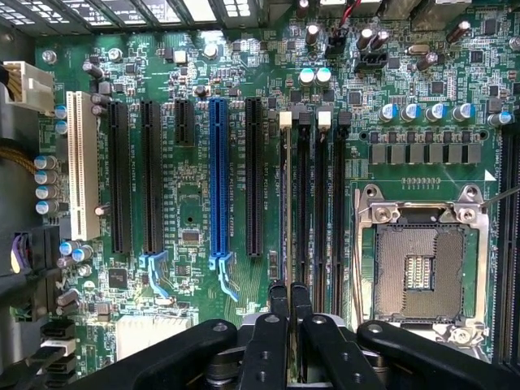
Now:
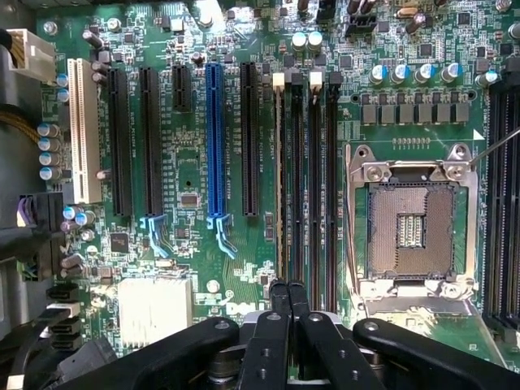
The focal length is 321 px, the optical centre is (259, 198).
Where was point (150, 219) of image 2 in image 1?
[150, 258]
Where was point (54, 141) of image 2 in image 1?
[52, 173]
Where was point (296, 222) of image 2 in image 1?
[301, 262]
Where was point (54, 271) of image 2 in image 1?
[49, 309]
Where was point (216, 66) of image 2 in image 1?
[220, 101]
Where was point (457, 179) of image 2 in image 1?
[468, 221]
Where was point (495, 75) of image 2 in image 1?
[508, 117]
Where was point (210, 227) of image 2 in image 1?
[213, 267]
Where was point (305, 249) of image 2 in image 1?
[309, 290]
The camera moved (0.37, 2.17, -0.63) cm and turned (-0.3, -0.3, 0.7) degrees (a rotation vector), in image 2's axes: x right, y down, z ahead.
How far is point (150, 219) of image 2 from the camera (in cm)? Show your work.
Match in image 1: (150, 258)
Lens distortion: small
With the camera's turn undone = (150, 258) rotated by (0.3, 0.3, -0.7) degrees = (153, 257)
Shift in y = 257 − 219 = 38 px
Pixels from centre = 257 − 198 = 59 px
Depth = (focal length × move down − pixels from centre × move ahead) ÷ shift = (321 × 2.17 − 59 × (-0.63)) ÷ 38 = (696.57 − (-37.17)) ÷ 38 = 733.74 ÷ 38 = 19.3 cm
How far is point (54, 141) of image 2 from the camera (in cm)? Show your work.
Match in image 1: (52, 173)
Lens distortion: small
With the camera's turn undone = (52, 173) rotated by (0.3, 0.3, -0.7) degrees = (54, 174)
Shift in y = 174 − 141 = 33 px
Pixels from centre = 174 − 198 = -24 px
Depth = (focal length × move down − pixels from centre × move ahead) ÷ shift = (321 × 2.17 − (-24) × (-0.63)) ÷ 33 = (696.57 − 15.12) ÷ 33 = 681.45 ÷ 33 = 20.7 cm
